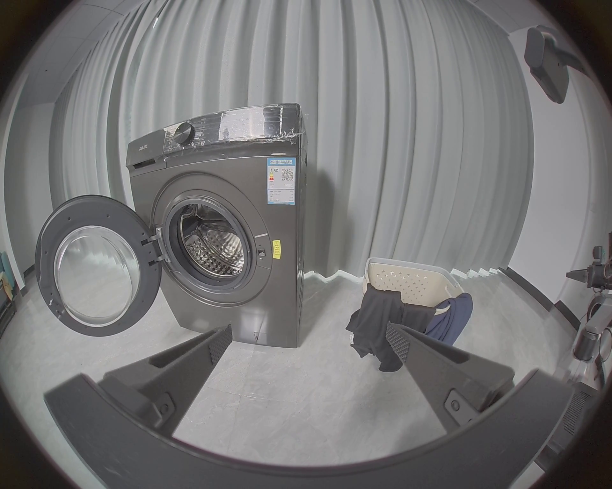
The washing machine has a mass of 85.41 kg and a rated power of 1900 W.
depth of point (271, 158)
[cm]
Approx. 35.0 centimeters.

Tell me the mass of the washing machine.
The washing machine has a mass of 85.41 kg.

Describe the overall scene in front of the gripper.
A dark grey front-loading washing machine stands on a pale floor with its door open. To its right is a light-coloured basket with dark clothes hanging over its edge. A pleated grey curtain covers the wall behind them.

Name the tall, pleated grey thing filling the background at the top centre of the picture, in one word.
Curtain

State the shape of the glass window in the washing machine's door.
The glass window is round.

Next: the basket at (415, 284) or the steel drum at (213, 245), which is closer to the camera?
The basket.

